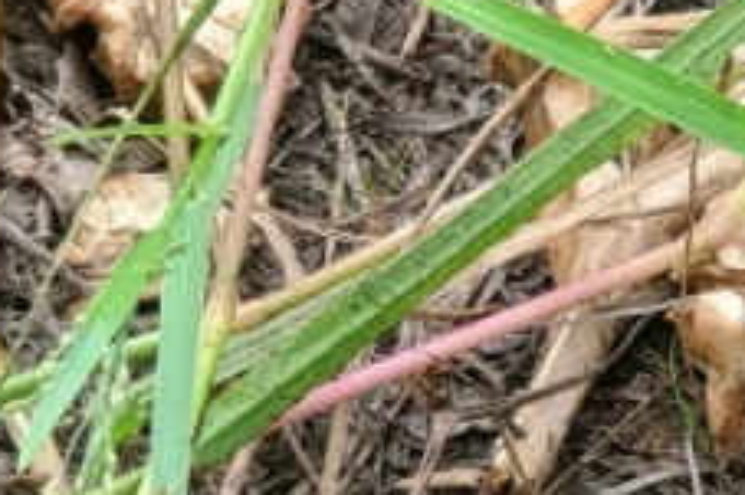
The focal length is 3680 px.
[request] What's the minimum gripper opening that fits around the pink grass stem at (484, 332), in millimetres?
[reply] About 4 millimeters.
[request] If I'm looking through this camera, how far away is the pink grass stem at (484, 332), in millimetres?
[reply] 527 millimeters, roughly.
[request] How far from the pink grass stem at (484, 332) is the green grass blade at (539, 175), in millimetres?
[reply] Approximately 26 millimeters.
